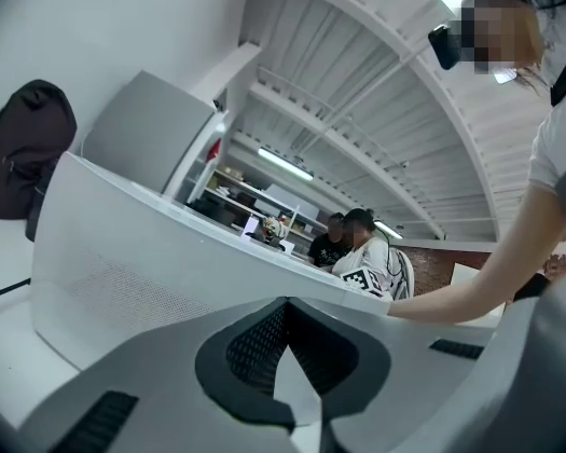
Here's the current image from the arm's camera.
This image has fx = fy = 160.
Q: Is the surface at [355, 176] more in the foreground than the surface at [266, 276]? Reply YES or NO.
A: NO
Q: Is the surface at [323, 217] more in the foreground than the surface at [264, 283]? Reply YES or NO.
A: NO
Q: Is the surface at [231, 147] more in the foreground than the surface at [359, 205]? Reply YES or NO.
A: YES
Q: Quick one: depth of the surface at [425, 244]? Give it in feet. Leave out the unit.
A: 12.1
